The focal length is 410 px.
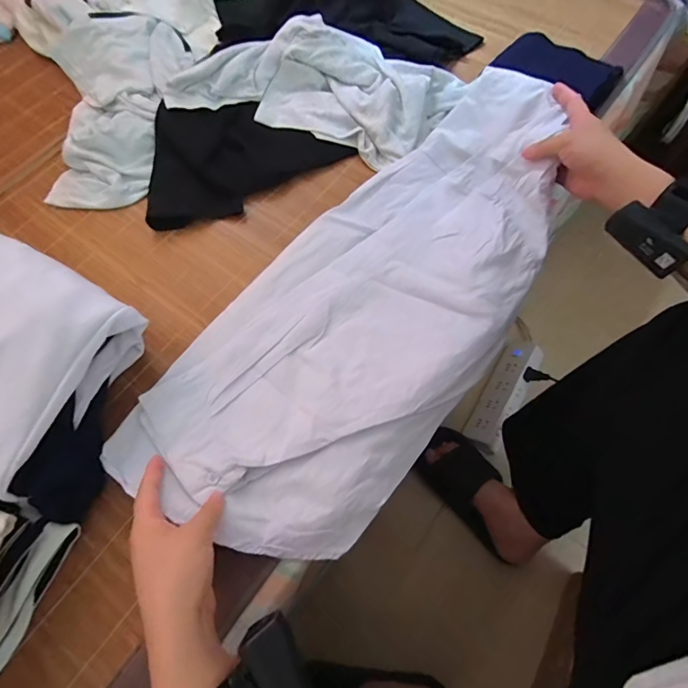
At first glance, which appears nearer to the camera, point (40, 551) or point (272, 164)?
point (40, 551)

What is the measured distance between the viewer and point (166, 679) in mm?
254

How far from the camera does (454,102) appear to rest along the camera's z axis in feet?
1.896

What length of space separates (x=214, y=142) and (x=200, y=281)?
7.78 inches

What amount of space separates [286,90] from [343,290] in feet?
1.071

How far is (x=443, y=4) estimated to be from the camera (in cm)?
69.9

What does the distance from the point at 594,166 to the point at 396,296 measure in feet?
0.753

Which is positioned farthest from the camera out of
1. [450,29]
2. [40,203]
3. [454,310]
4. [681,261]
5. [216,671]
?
[450,29]

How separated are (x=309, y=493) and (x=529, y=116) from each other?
19.60 inches

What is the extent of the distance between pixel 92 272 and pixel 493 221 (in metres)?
0.484

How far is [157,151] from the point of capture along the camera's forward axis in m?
0.539

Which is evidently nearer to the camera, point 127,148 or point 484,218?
point 484,218

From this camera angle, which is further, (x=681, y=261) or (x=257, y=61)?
(x=257, y=61)

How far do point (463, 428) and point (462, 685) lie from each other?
1.231ft

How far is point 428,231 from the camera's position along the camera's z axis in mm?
489

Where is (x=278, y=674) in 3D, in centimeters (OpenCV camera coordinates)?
(-4.4, 22.0, 27.2)

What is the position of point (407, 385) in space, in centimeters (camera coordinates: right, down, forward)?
(6.5, 4.2, 41.6)

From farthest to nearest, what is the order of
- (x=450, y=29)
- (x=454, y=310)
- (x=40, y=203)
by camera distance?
(x=450, y=29), (x=40, y=203), (x=454, y=310)

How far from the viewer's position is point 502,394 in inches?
29.21

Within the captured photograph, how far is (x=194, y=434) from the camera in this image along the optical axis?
0.397 meters

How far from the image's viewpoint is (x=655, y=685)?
1.030 feet

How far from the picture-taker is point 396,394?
41.2 centimetres

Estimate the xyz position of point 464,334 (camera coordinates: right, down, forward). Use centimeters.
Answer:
(12.9, -1.0, 44.0)
